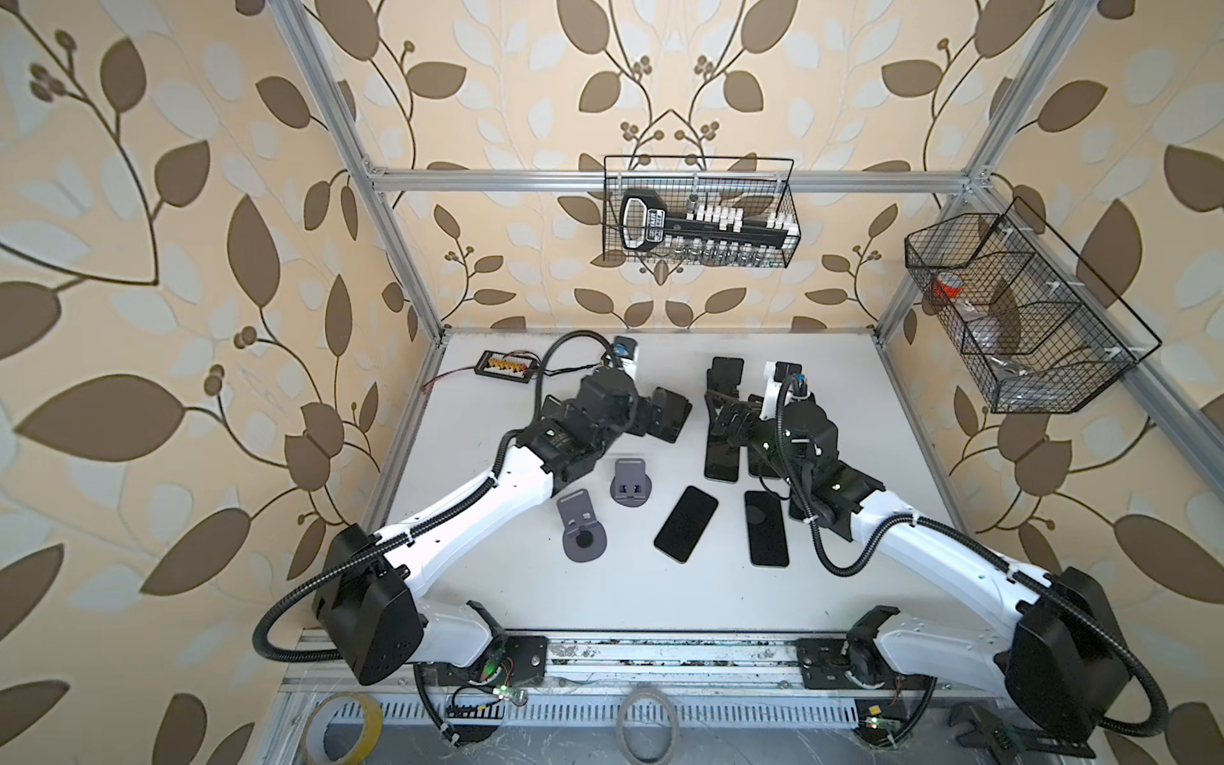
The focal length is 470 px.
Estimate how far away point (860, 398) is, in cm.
109.4
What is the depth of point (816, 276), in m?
1.13
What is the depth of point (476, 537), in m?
0.48
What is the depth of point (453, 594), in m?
0.83
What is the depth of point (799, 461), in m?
0.61
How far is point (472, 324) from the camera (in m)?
1.27
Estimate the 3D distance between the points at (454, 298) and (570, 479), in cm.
81.5
